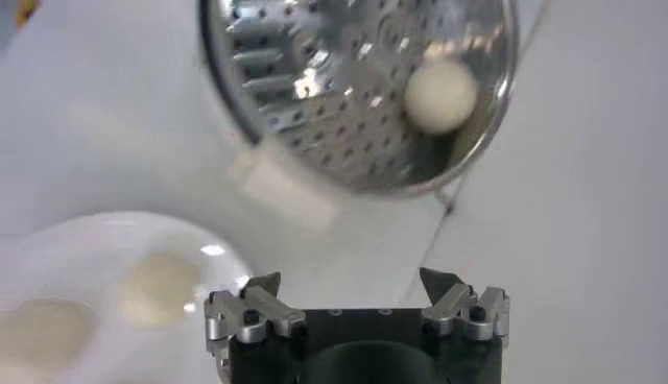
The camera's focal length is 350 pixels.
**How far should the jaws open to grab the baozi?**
roughly 8.1 centimeters

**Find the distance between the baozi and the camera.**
Approximately 35.6 centimeters.

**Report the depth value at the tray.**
Close to 33.8 centimeters.

